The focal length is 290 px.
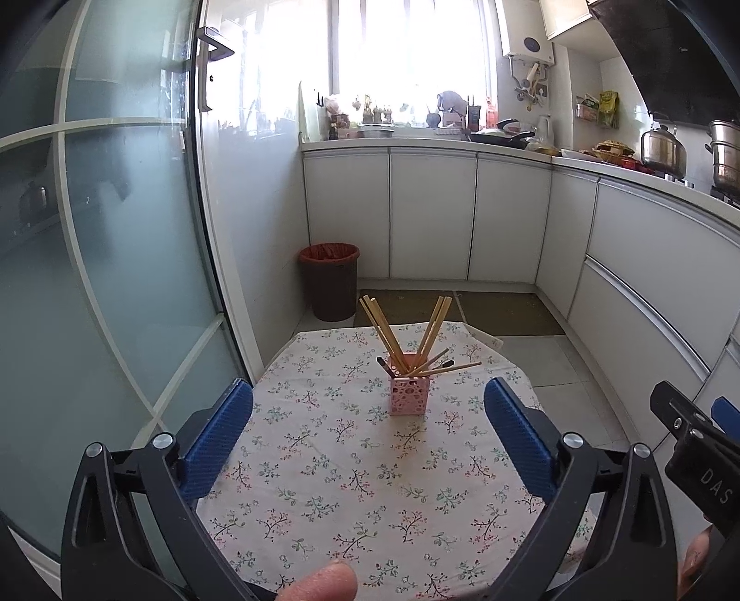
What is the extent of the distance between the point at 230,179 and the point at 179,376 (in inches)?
21.15

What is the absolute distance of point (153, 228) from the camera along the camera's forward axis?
0.310m

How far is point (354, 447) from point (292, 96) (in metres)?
1.285

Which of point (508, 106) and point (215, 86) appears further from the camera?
point (508, 106)

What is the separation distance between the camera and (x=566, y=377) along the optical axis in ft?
2.910

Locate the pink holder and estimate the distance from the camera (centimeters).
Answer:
(407, 396), 49.4 centimeters

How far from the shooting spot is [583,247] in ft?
2.982

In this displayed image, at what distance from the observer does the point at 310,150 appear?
1.166 m

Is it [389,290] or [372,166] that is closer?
[372,166]

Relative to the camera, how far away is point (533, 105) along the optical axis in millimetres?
1311

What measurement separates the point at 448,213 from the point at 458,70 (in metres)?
1.166

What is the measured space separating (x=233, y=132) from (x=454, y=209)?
0.999 metres

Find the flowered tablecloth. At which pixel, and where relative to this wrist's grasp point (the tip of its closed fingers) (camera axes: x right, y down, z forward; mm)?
(323,462), offset (-79, 238, 298)

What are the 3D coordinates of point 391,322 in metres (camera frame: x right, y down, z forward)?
(0.097, 0.090, 1.265)

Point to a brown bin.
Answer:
(329, 282)

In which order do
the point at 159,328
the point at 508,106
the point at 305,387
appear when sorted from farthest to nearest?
1. the point at 508,106
2. the point at 305,387
3. the point at 159,328

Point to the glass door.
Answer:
(115, 230)

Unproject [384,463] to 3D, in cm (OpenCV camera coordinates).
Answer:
(2.4, 27.2, 42.6)

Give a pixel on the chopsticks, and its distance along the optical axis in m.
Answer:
(434, 328), 0.511 m

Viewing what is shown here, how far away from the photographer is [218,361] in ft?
1.592

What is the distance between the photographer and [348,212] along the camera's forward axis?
4.285ft

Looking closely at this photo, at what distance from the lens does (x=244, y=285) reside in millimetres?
789
